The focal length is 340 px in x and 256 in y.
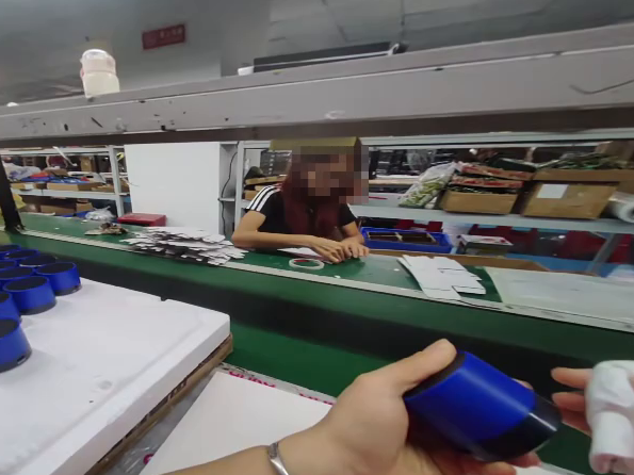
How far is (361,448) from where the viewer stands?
0.623ft

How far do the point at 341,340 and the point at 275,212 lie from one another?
0.67 m

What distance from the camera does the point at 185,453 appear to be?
0.944 feet

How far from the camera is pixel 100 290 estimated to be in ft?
1.45

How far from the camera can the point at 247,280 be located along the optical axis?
755 mm

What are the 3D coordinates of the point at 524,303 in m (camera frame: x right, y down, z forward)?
(0.389, 0.185, 0.847)

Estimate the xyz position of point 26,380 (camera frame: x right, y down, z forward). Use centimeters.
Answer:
(-25.9, 17.6, 22.8)

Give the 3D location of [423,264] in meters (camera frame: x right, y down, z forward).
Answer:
(0.262, 0.102, 1.045)

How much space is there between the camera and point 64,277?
0.40 m

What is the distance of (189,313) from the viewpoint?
0.41 m

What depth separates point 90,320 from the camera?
345 millimetres

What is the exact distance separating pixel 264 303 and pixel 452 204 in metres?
1.63

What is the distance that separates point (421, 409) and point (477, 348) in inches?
18.37

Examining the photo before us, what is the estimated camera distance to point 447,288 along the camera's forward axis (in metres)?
0.88

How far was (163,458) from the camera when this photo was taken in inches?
10.85

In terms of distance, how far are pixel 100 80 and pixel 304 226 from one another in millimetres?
806
